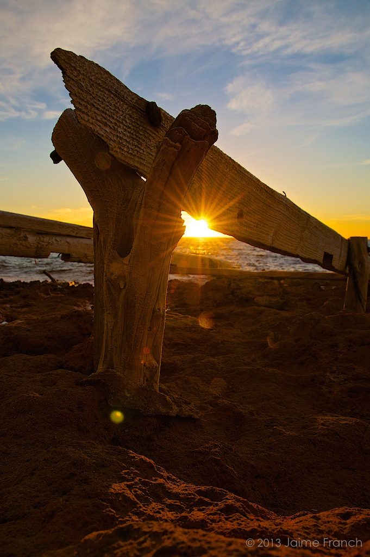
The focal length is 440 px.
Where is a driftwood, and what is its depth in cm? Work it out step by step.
Pixel: (135, 247)
Endpoints: (128, 402), (183, 111)
Span in pixels = √((183 - 128)² + (402 - 111)²) = 296 px
Physical span ≈ 72.3 cm
Distance from the camera = focal length × physical span / span in pixels = 440 × 72.3 / 296 = 107.5 cm
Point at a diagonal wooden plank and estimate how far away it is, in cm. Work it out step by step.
Pixel: (211, 178)
Endpoints: (51, 57), (345, 271)
Span in pixels = √((345 - 51)² + (271 - 57)²) = 364 px
Physical span ≈ 108.9 cm
Distance from the camera = focal length × physical span / span in pixels = 440 × 108.9 / 364 = 131.6 cm
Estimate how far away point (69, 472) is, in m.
0.735
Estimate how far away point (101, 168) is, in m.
1.080
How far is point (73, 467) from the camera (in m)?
0.747
